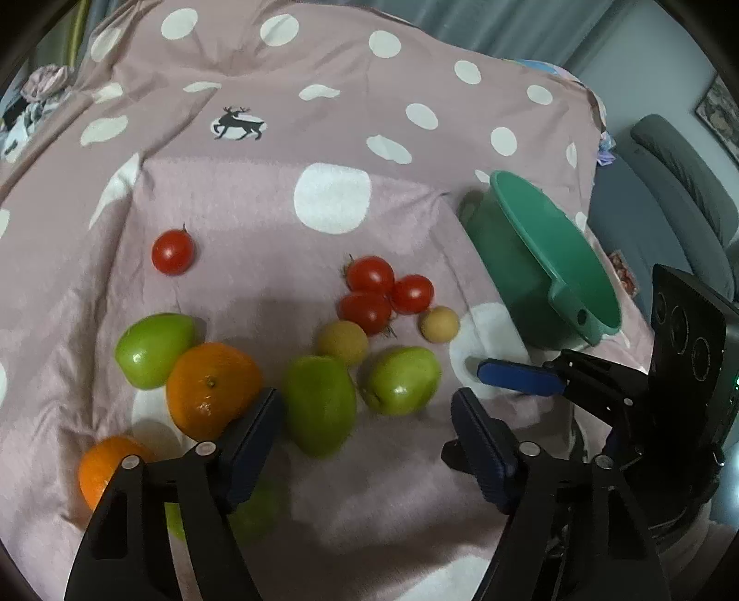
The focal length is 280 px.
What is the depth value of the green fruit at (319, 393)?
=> Approx. 11.7 centimeters
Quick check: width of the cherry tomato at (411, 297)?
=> Approx. 2.9 centimeters
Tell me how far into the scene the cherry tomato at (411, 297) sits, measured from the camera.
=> Approx. 18.6 centimeters
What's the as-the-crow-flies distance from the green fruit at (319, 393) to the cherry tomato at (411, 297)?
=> Approx. 9.6 centimeters
